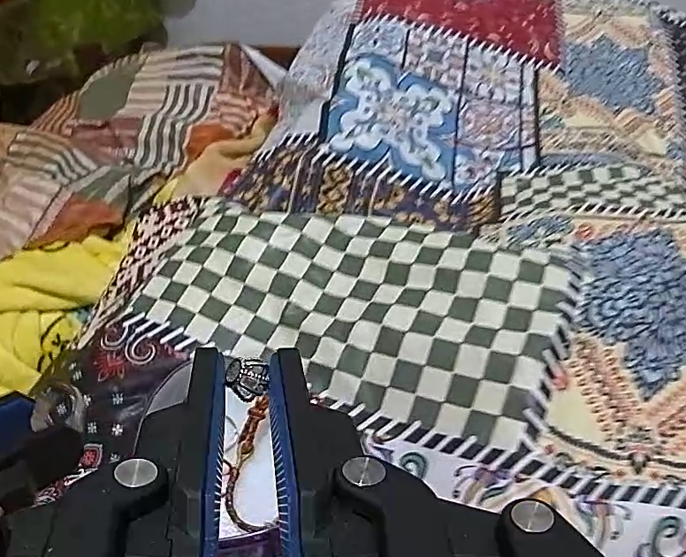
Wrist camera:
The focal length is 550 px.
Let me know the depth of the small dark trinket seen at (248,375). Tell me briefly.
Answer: 25.9 cm from the camera.
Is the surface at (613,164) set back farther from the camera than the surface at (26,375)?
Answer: yes
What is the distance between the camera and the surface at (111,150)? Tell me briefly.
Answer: 84.8 cm from the camera.
